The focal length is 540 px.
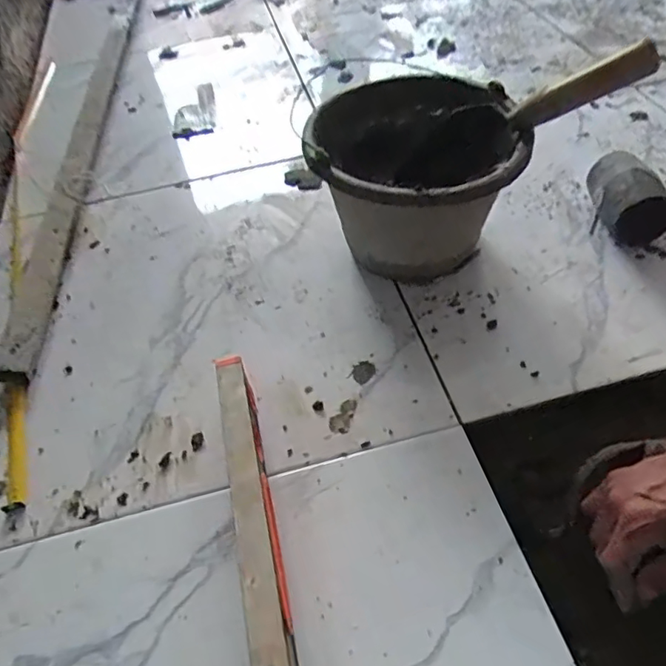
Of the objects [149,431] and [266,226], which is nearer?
[149,431]

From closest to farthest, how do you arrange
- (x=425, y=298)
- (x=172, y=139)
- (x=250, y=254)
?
(x=425, y=298)
(x=250, y=254)
(x=172, y=139)

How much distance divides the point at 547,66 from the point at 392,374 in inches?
28.29

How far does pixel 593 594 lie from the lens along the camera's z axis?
0.448 meters

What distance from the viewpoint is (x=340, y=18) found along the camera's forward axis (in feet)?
3.823

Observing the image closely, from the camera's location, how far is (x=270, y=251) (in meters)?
0.695

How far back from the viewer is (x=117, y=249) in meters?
0.735

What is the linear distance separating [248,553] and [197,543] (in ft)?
0.298

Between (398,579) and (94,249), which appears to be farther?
(94,249)

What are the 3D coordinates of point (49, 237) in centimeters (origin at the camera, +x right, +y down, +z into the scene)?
(-36.8, -12.3, 70.8)

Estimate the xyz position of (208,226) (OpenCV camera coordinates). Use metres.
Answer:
(-0.173, -0.147, 0.755)

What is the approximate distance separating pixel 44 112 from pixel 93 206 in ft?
1.198

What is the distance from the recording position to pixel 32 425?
0.549m

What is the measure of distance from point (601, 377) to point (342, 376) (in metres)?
0.257

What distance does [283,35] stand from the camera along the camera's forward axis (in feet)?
3.677

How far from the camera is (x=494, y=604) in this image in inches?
16.12

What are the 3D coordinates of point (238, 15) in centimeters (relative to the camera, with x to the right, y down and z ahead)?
(-21.1, -71.0, 122.0)

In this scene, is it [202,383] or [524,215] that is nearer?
[202,383]

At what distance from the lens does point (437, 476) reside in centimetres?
48.2

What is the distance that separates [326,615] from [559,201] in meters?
0.576

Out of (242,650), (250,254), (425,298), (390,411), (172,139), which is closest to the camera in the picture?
(242,650)

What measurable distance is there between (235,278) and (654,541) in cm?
49.9

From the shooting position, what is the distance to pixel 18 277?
68.9 cm
